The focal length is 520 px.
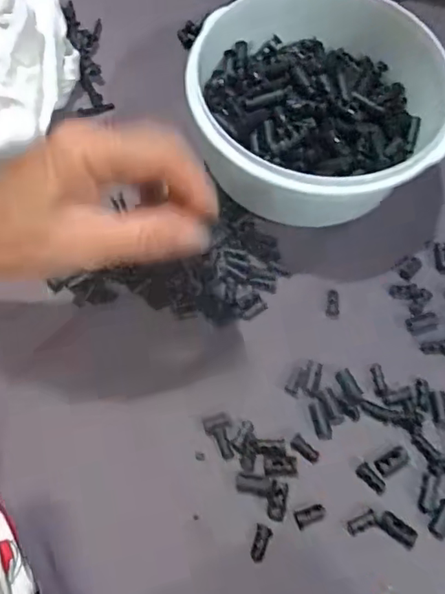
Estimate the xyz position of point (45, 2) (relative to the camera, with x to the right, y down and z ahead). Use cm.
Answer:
(-13.2, -21.9, 36.2)

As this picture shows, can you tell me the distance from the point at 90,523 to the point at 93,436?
0.044 m

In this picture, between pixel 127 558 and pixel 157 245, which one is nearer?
pixel 157 245

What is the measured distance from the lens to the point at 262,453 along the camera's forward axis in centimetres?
30.9

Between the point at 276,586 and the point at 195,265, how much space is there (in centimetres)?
18.7

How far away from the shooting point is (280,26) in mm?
354

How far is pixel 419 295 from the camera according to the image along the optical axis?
0.346 m

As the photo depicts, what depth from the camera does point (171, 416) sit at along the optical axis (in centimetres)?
31.4

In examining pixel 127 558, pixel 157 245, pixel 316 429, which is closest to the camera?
pixel 157 245

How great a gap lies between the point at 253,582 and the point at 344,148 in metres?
0.246

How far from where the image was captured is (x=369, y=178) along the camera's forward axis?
0.290 meters

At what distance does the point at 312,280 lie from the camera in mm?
346

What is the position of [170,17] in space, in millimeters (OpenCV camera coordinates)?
(-44, -234, 412)

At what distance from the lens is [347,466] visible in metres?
0.310

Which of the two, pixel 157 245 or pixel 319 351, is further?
pixel 319 351

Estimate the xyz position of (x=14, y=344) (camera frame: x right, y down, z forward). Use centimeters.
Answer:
(-13.1, 2.9, 32.0)

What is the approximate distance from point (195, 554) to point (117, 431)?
3.05 inches

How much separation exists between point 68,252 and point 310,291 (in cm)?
17.5

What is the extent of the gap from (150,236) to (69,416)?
0.138 meters

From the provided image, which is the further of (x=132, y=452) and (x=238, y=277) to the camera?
(x=238, y=277)

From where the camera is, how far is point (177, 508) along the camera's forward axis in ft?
0.979

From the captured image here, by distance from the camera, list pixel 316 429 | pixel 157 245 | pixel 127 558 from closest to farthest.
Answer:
pixel 157 245, pixel 127 558, pixel 316 429

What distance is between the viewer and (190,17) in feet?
1.354
